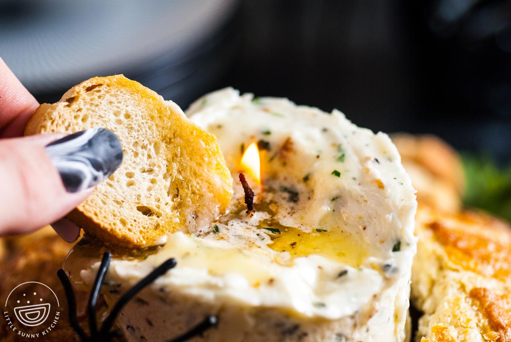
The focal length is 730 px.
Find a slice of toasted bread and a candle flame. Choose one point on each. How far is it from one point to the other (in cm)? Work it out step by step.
Slice of toasted bread: at (149, 165), depth ≈ 16.1 cm
Candle flame: at (252, 162), depth ≈ 17.7 cm
Difference across the image ≈ 2.3 cm
Depth difference = 17.7 − 16.1 = 1.6 cm
Straight-line distance = √(difference across the image² + depth difference²) = √(2.3² + 1.6²) = 2.8 cm
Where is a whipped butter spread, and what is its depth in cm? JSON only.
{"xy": [294, 219], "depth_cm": 16.8}
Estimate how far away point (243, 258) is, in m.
0.151
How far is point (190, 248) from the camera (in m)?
0.152
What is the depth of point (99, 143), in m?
0.146
